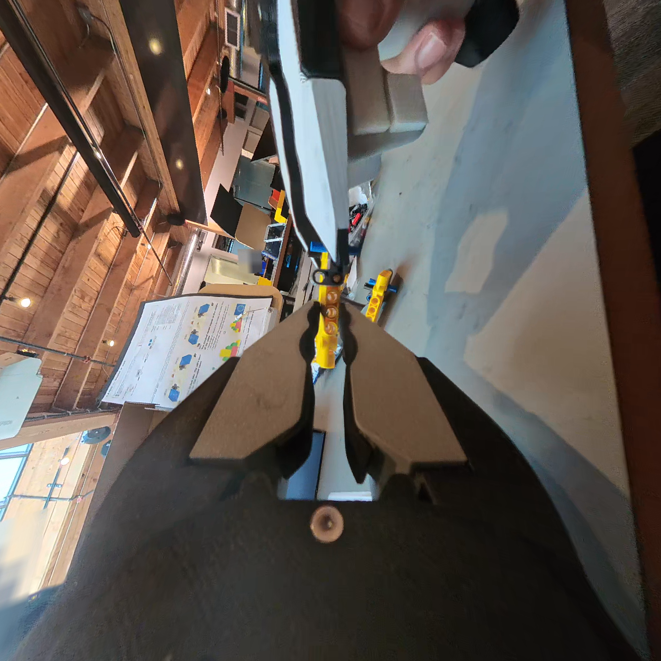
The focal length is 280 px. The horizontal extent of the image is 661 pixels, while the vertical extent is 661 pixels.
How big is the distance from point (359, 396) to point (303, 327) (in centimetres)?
4.0

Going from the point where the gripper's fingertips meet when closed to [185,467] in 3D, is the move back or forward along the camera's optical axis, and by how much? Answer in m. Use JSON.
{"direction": "back", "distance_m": 0.089}

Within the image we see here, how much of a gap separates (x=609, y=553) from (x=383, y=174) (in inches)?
14.17

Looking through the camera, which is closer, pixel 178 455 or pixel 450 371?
pixel 178 455

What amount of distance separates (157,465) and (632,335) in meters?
0.14

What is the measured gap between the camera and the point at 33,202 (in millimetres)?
2792

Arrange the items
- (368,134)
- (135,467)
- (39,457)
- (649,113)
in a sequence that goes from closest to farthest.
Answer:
(135,467)
(368,134)
(649,113)
(39,457)

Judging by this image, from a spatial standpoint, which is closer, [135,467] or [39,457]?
[135,467]

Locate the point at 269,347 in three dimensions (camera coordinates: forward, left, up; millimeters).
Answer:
(99, 22, -6)

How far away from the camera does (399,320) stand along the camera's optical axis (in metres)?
0.21

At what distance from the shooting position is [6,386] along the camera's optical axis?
2.37 m

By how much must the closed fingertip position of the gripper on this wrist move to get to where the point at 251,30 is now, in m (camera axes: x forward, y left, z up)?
(0.000, 0.043, 0.150)

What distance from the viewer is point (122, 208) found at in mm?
4198

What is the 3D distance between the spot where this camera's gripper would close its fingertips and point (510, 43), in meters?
0.19

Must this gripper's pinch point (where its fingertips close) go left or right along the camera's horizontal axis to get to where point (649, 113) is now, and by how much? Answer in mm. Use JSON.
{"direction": "right", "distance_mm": 778}

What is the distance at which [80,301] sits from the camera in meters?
4.52

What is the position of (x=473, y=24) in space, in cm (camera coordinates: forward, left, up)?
(13.9, -7.2, 15.3)

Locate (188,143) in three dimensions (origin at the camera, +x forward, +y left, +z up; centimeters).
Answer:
(473.3, 242.9, 319.9)

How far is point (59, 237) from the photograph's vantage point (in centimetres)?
372.2

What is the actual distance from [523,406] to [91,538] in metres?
0.13

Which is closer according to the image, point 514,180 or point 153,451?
point 153,451

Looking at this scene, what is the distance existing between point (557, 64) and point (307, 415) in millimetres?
192

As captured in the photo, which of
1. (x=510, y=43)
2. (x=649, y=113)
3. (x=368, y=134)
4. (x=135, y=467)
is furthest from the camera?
(x=649, y=113)

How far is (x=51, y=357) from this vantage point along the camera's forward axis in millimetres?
4201

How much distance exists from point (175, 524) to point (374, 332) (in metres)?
0.08

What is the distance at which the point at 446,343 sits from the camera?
155 mm

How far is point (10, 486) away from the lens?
13.027 feet
